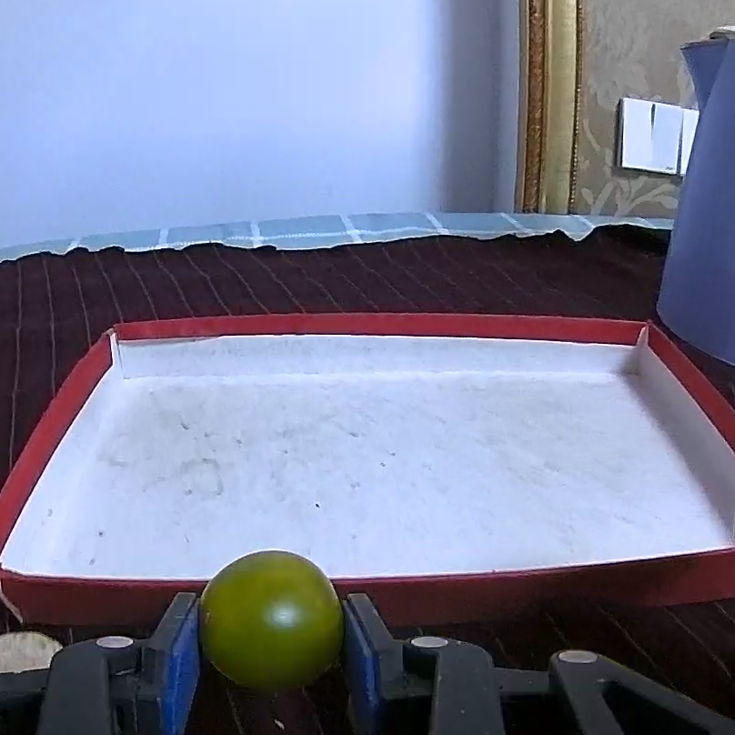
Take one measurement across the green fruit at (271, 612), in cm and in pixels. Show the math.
Physical span ~ 2.9 cm
Edges: (271, 550), (271, 691)
Span in pixels = 691 - 550 = 141 px
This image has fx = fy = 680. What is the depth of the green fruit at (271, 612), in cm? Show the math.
Depth = focal length * physical span / span in pixels = 680 * 2.9 / 141 = 14.0 cm
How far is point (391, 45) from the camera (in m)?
0.74
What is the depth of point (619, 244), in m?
0.56
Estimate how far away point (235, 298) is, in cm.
47.3
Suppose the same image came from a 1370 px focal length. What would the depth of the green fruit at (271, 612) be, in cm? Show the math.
Depth = focal length * physical span / span in pixels = 1370 * 2.9 / 141 = 28.2 cm
